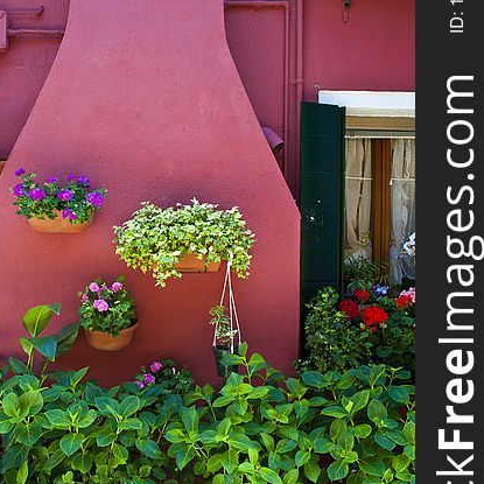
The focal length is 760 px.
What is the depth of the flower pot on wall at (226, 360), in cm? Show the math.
Opposite edges: (219, 346), (226, 377)
True size: about 19.0 cm
Apparent size = sqrt((226 - 219)^2 + (377 - 346)^2) = 32 px
Distance = focal length * true size / apparent size = 760 * 19.0 / 32 = 451.2 cm
